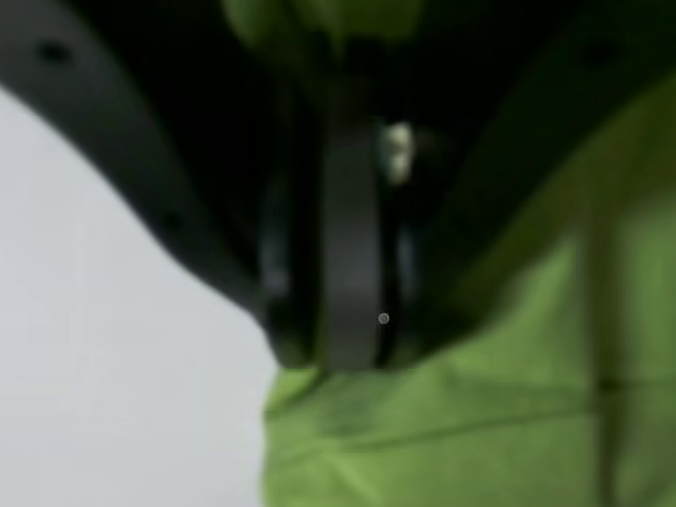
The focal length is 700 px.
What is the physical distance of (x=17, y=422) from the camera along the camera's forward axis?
0.108m

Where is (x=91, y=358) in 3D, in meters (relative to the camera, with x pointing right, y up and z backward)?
(-0.039, -0.017, -0.110)

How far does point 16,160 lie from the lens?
10.8cm

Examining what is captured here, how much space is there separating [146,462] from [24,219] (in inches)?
1.70

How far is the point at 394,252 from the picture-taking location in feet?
0.316

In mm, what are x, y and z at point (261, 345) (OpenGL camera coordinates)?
(-13, -15, -116)

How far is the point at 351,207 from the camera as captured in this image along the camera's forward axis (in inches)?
3.71

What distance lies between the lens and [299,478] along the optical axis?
0.377 feet

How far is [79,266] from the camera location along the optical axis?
110mm

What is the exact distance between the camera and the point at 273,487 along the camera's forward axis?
4.54 inches

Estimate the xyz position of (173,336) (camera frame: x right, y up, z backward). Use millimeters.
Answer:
(-27, -14, -113)

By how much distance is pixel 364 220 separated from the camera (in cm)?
9.4

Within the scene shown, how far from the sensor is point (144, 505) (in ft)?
0.366
